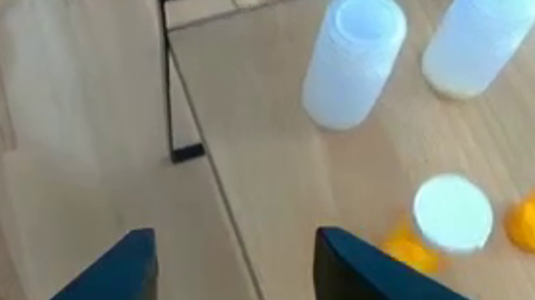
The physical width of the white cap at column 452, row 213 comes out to 26 millimeters.
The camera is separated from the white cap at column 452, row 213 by 210 millimeters.
